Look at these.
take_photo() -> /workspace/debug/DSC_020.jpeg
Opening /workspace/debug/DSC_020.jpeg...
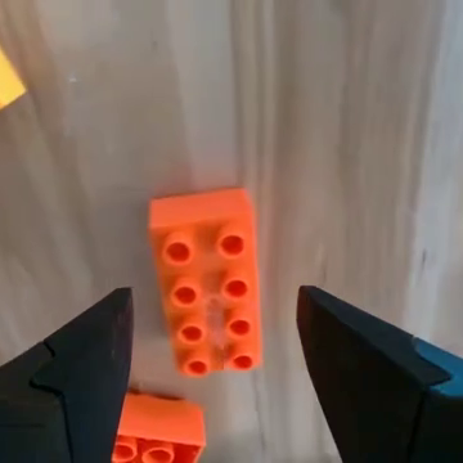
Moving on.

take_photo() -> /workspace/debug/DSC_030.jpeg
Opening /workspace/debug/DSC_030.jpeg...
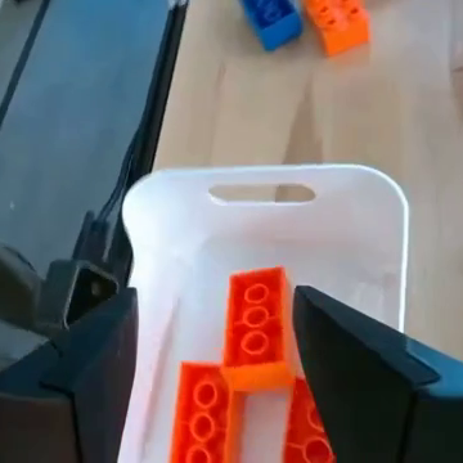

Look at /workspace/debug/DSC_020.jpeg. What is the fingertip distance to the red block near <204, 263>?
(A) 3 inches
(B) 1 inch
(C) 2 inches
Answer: B
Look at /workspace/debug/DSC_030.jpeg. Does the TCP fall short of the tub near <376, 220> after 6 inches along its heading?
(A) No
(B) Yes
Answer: A
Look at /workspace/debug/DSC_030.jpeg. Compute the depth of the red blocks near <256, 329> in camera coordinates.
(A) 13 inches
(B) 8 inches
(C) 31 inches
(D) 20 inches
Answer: B
